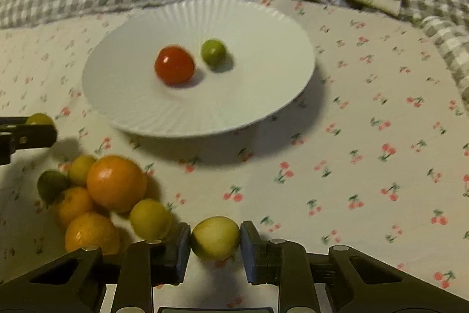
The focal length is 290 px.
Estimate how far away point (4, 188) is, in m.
0.222
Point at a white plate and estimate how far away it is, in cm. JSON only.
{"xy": [271, 51], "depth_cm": 26.5}
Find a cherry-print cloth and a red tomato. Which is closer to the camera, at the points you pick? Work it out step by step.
Cherry-print cloth: at (371, 162), depth ≈ 20.3 cm
Red tomato: at (173, 64), depth ≈ 25.5 cm
Compare the depths: 20.3 < 25.5
Closer: cherry-print cloth
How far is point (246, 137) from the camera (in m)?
0.231
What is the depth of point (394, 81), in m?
0.241
